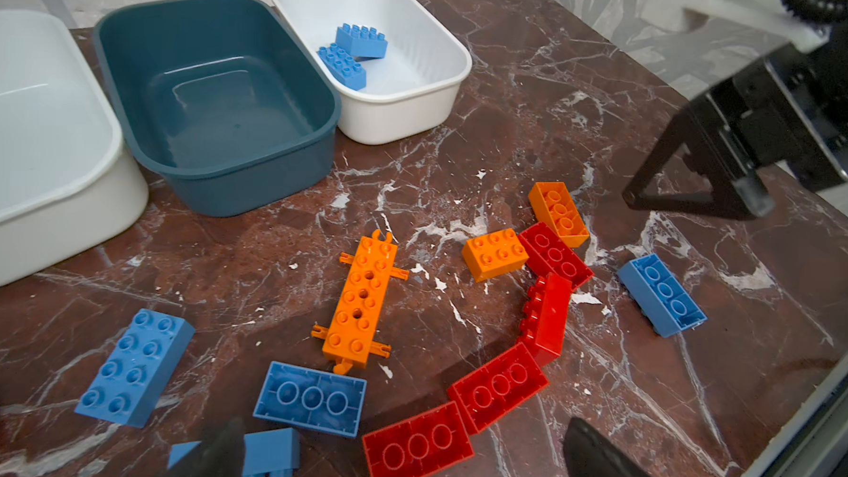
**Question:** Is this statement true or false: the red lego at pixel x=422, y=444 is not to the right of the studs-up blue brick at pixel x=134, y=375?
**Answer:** false

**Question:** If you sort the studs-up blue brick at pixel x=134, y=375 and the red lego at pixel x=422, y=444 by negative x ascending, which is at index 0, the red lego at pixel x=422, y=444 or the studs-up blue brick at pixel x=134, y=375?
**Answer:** the red lego

